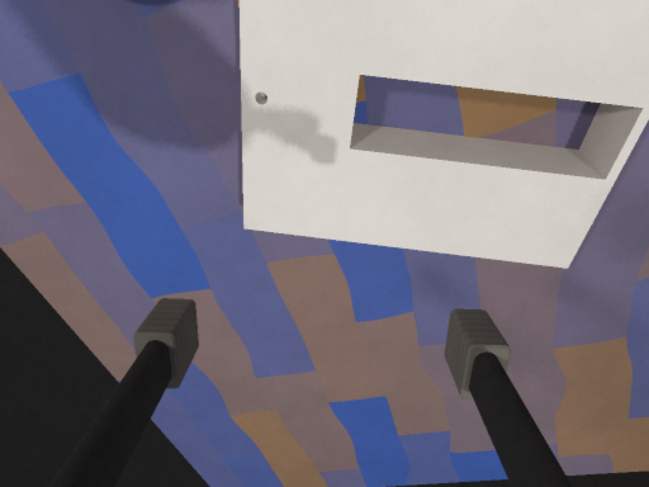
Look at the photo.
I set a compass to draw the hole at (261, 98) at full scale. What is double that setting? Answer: 0.007m.
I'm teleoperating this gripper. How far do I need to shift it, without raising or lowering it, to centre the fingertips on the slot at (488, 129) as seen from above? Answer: 0.075m.
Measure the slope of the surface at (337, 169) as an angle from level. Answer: 0 deg.
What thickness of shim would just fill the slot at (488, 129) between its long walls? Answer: 0.040m.
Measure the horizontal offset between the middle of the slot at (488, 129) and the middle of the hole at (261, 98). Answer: 0.120m.
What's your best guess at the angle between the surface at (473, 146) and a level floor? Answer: 90 deg.
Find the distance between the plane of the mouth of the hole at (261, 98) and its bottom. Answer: 0.011m.
